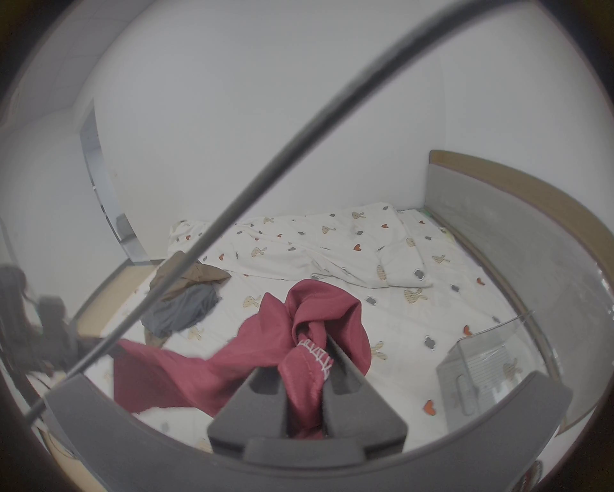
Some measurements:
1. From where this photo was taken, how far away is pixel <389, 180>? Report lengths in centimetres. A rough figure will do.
About 99 centimetres from the camera.
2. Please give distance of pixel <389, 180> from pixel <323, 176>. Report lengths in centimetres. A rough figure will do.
approx 44 centimetres
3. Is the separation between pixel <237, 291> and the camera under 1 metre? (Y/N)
Y
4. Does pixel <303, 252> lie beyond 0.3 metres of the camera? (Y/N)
Y
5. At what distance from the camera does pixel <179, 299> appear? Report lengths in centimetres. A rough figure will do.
The camera is 54 centimetres from pixel <179, 299>.
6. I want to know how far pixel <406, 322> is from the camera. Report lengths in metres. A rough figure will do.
Around 0.44 metres.
